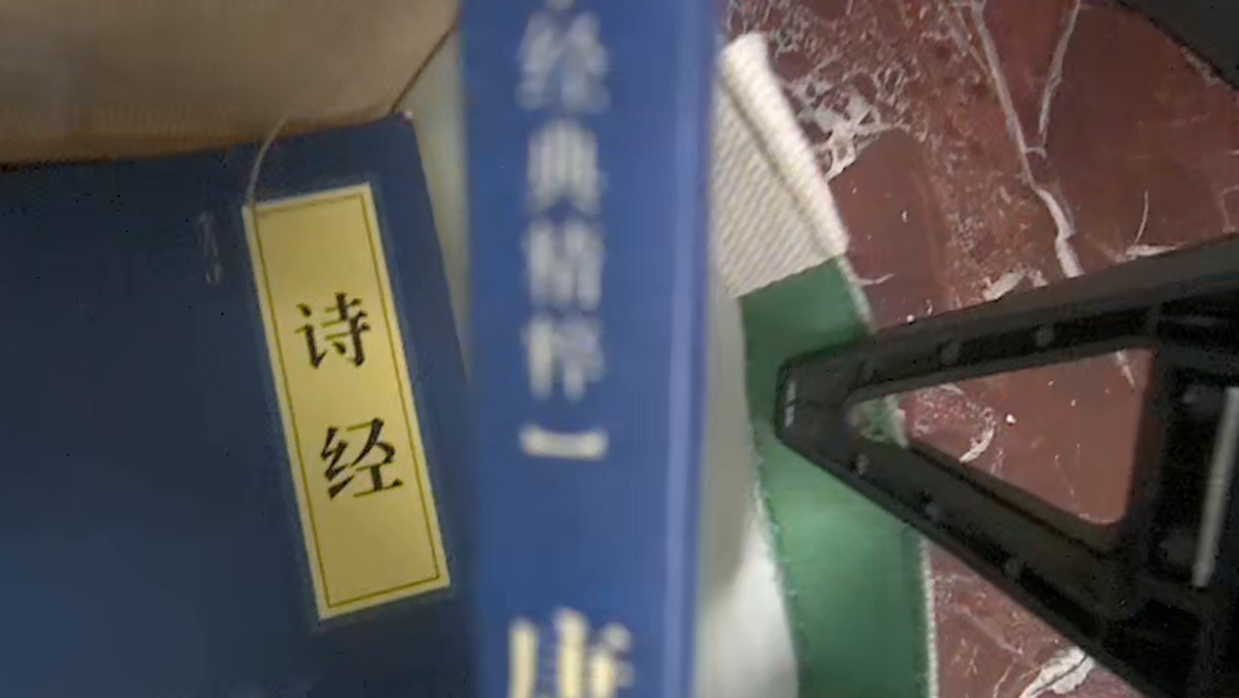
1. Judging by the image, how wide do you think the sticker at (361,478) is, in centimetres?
3.0 centimetres.
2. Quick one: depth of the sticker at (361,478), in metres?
0.233 metres.
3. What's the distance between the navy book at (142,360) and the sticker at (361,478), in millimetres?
54 millimetres.
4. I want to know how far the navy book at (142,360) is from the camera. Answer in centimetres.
22.5 centimetres.
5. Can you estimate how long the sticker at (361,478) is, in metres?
0.091 metres.
